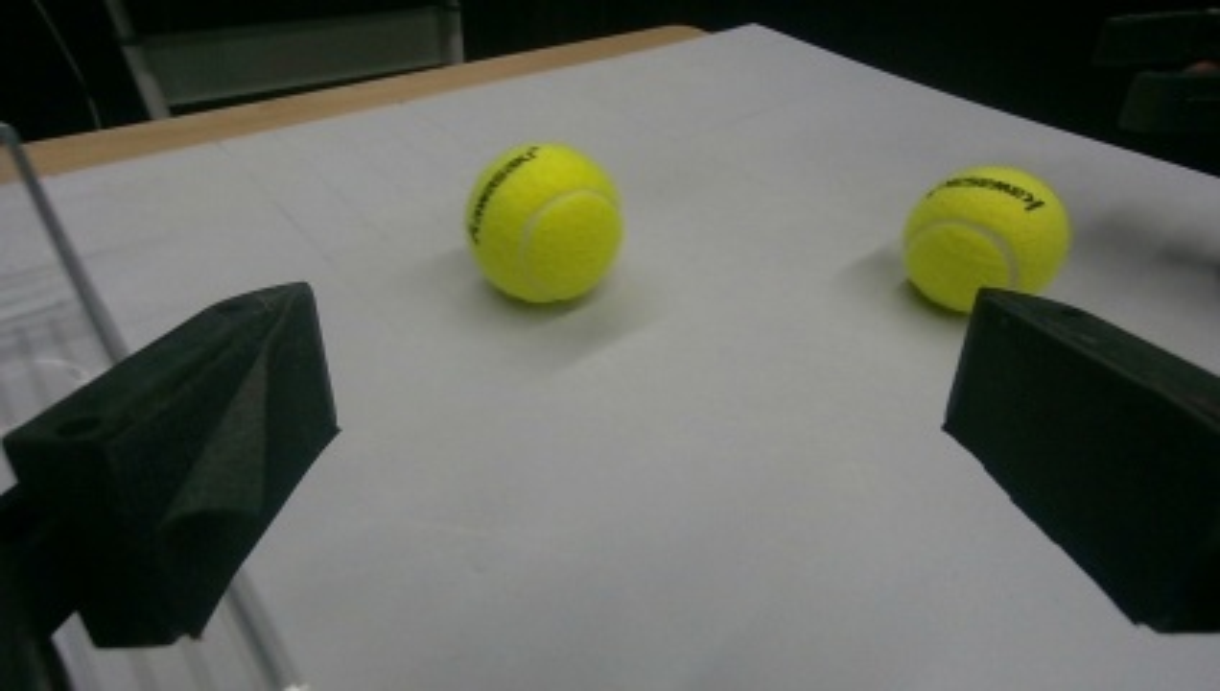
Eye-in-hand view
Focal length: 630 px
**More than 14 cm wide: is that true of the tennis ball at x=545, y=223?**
No

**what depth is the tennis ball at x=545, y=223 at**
Somewhere near 9.5 in.

